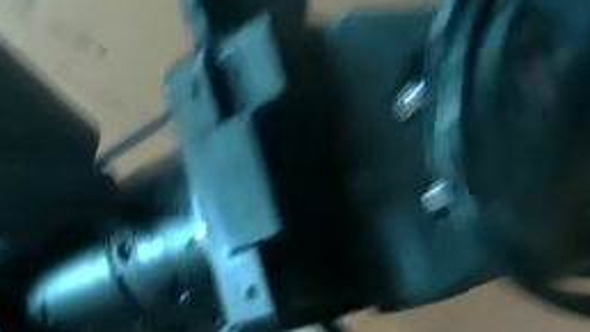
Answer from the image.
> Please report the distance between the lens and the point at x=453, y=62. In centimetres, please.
14.7 centimetres
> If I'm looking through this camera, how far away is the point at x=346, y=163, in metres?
0.168 metres
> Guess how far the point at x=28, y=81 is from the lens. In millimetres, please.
205 millimetres
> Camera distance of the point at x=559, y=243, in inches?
5.6 inches
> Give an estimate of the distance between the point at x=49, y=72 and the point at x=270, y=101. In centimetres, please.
75.5 centimetres
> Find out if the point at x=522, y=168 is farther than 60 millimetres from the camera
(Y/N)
Y
